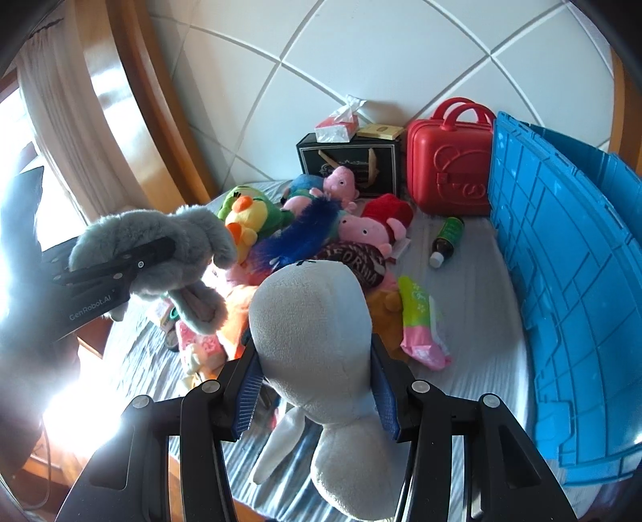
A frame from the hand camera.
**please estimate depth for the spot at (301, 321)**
9.5 cm

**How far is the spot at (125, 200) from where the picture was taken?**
130.1 cm

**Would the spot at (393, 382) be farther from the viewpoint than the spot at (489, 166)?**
No

